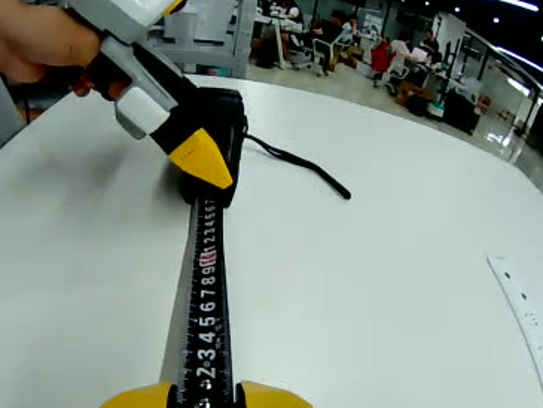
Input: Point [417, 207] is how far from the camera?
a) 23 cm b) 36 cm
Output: b)
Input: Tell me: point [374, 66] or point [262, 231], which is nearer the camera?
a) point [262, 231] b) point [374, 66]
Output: a)
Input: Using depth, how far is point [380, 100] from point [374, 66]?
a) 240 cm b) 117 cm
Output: b)
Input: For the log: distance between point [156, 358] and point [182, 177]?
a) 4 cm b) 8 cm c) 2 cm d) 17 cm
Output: d)
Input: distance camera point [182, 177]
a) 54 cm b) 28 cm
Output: b)
